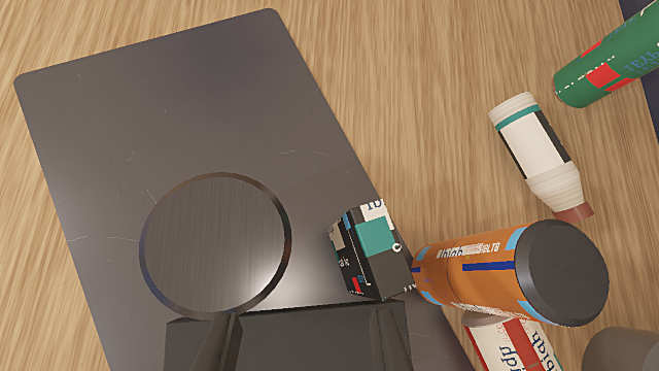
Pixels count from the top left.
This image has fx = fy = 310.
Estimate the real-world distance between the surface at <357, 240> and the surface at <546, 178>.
~21.5 centimeters.
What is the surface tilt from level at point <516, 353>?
~29°.
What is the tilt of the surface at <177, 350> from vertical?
~90°.
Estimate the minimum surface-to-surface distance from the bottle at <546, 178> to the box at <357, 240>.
~18.1 centimeters.
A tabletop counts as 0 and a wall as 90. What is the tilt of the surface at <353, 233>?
~89°.
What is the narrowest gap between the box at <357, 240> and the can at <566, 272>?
~3.5 centimeters.
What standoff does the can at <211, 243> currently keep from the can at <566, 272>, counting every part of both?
~11.0 centimeters.
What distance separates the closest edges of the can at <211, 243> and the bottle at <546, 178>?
~24.2 centimeters.
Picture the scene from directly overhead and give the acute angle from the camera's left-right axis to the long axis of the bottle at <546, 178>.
~67°.
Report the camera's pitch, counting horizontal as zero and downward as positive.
~71°.
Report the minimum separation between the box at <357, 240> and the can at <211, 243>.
~3.9 centimeters.
